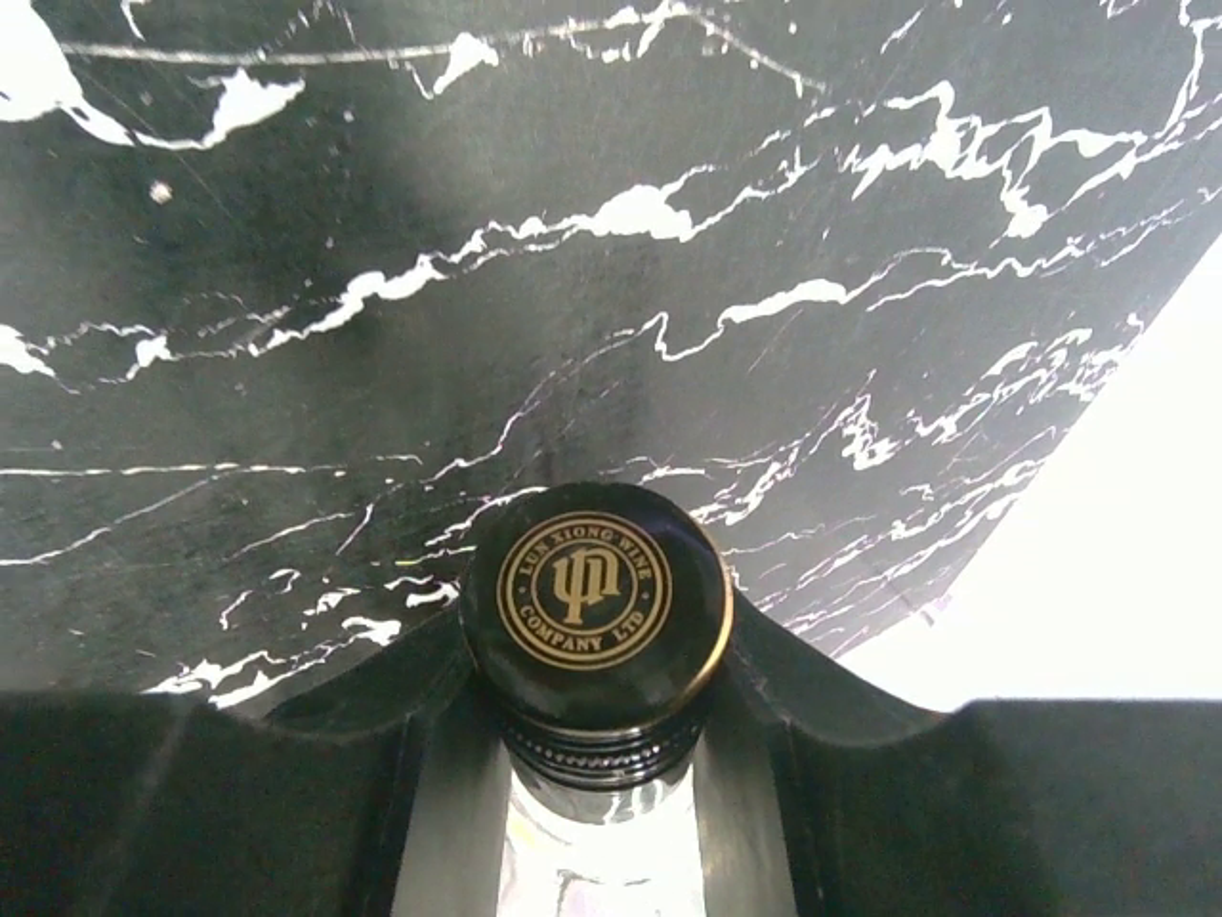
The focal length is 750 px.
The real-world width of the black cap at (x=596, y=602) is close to 3.4 cm.
